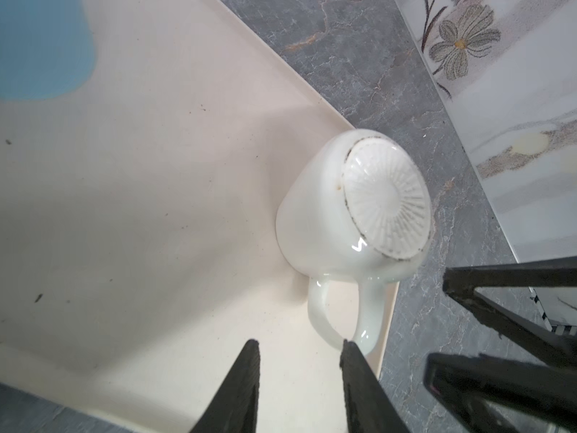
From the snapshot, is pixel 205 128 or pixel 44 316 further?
pixel 205 128

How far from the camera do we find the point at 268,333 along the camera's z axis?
0.177 metres

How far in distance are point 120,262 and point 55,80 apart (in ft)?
0.371

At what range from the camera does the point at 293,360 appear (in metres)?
0.180

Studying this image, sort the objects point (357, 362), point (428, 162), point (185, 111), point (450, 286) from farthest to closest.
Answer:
point (428, 162) → point (185, 111) → point (450, 286) → point (357, 362)

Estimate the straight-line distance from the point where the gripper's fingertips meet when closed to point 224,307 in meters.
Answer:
0.088

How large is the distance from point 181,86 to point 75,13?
0.242 ft

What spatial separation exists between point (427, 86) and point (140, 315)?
0.459m

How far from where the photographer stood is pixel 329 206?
0.118 meters

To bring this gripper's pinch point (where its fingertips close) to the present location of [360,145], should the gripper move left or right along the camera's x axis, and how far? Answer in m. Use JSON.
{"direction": "right", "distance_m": 0.034}

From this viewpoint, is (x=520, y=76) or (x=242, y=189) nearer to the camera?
(x=242, y=189)

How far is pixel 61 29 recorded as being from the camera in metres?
0.165

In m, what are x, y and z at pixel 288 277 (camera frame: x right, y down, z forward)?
(0.001, 0.045, 0.193)

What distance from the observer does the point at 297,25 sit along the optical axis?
0.272 meters

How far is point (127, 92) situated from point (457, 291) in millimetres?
240

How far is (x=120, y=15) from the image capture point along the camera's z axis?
0.603 ft

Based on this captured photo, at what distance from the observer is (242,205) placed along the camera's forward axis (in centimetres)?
19.1

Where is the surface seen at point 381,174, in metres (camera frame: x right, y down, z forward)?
(0.050, -0.021, 0.127)

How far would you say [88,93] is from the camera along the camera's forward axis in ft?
0.534

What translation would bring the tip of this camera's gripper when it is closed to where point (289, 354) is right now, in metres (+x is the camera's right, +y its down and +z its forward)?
(-0.004, 0.046, 0.084)

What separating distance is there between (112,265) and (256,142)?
131 mm

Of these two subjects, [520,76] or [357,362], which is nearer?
[357,362]

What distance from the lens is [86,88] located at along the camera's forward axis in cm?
16.3

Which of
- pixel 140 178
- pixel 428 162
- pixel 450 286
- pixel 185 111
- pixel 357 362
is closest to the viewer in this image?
pixel 357 362

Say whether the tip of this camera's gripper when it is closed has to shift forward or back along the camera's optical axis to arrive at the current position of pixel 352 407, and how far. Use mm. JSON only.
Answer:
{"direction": "back", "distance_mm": 19}

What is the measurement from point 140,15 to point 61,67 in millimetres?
71

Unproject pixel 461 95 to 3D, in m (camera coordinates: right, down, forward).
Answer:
(0.327, -0.213, 0.437)
